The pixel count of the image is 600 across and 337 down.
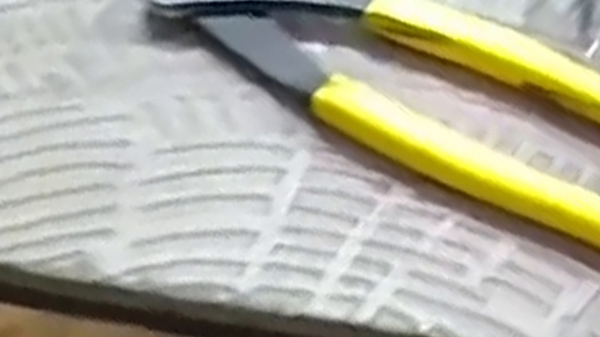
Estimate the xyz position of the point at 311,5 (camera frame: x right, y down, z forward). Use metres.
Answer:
(0.003, -0.046, 0.323)

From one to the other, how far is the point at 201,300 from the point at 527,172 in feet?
0.298

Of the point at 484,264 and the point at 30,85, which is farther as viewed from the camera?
the point at 30,85

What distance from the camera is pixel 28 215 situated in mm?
306

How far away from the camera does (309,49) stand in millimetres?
328

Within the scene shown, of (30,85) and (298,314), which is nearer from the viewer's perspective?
(298,314)

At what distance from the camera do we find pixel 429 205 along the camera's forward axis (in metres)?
0.302

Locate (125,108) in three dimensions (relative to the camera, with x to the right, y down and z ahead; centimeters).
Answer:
(-4.8, -1.6, 31.8)

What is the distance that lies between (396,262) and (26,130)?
0.107 metres

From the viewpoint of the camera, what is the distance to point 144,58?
0.329 m

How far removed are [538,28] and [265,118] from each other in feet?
0.272

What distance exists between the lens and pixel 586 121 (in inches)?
12.09

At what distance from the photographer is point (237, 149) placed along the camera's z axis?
31.1cm

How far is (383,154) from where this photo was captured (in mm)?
306

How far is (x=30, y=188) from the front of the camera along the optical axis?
1.017 ft

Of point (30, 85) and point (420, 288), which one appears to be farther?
point (30, 85)

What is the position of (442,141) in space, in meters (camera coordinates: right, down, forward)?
(0.038, -0.007, 0.302)

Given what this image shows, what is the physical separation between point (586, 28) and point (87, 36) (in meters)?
0.143

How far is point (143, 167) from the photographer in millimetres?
308

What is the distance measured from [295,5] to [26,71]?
77 mm

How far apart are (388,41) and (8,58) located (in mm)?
107
